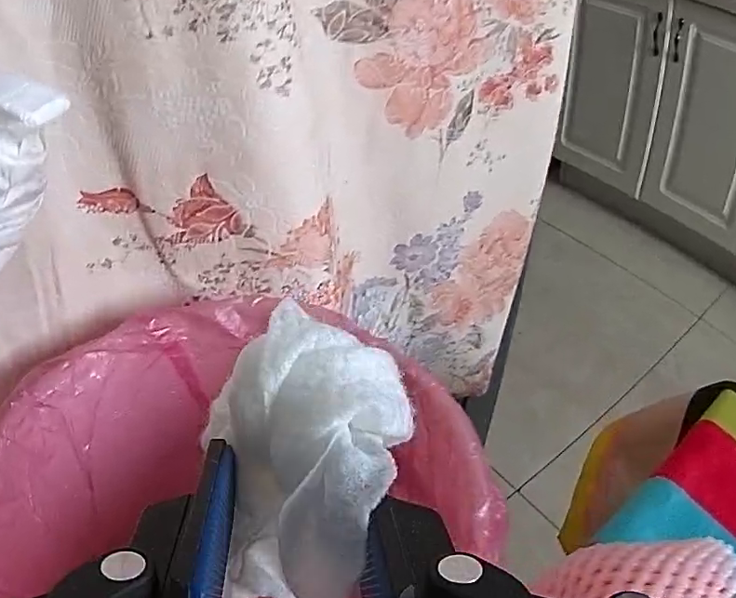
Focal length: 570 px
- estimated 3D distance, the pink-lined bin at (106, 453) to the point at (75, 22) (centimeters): 24.2
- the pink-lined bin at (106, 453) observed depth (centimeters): 30.7
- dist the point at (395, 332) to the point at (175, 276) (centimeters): 22.7
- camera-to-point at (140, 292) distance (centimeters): 32.6
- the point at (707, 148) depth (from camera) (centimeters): 136.9
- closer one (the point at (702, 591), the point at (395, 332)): point at (702, 591)
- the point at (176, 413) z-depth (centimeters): 33.3
